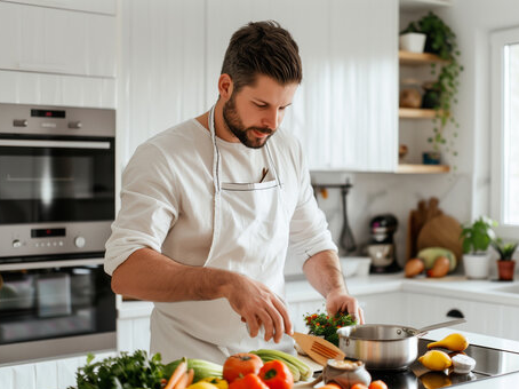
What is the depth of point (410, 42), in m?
4.281
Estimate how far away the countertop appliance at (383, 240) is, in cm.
433.6
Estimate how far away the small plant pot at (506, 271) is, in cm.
394.9
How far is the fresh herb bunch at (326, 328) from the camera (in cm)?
201.0
